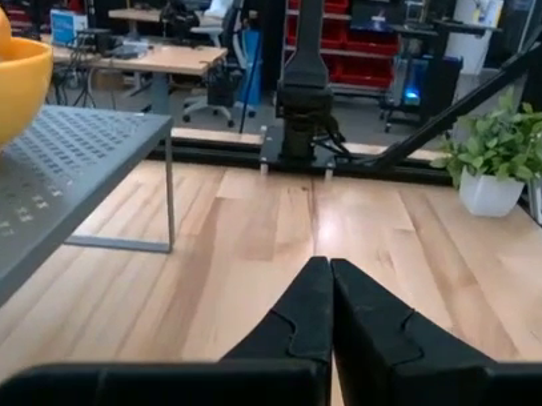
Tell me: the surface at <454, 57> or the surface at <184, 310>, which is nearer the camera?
Going with the surface at <184, 310>.
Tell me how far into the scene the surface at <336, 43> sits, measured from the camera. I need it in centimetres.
The surface at <336, 43> sits about 431.5 cm away.
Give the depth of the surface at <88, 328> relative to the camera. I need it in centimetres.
Roughly 37.5 cm from the viewpoint.
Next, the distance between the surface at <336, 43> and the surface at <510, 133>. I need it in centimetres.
Best guess: 407.0 cm.
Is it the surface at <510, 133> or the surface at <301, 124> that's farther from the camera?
Looks like the surface at <301, 124>.
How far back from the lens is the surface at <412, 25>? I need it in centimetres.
That's 380.4 cm.
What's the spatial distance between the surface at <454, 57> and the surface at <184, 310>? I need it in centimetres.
Roughly 403.5 cm in a straight line.
